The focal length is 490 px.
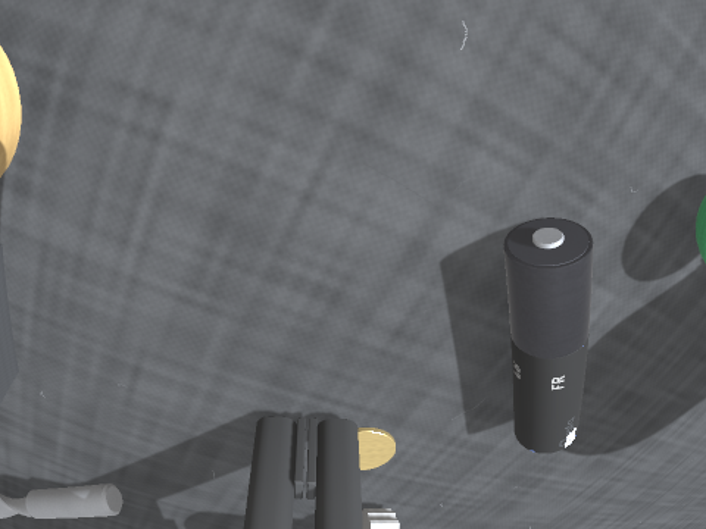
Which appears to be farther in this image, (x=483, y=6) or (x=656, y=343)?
(x=656, y=343)

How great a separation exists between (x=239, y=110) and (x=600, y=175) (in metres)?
0.09

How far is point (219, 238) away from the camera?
0.357 ft

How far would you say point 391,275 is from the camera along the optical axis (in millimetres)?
118

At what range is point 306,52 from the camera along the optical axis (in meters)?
0.09

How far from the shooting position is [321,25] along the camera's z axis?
8.6cm

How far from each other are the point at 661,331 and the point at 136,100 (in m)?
0.17

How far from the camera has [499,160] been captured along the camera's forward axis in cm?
10.5

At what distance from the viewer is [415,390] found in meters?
0.14

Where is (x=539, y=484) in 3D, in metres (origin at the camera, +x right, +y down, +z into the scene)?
(0.079, 0.091, 0.181)

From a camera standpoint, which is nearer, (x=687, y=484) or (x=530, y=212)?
(x=530, y=212)

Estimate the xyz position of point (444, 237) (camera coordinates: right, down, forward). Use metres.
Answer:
(0.022, -0.006, 0.114)

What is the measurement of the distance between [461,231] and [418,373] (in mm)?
46

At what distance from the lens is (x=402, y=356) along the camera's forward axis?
13.3cm

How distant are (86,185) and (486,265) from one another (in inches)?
3.85

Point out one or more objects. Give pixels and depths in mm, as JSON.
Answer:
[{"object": "battery", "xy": [549, 328], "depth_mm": 105}, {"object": "coin", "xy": [374, 447], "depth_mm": 151}]

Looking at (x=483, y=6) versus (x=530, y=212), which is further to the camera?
(x=530, y=212)

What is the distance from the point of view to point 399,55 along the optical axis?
3.57 inches
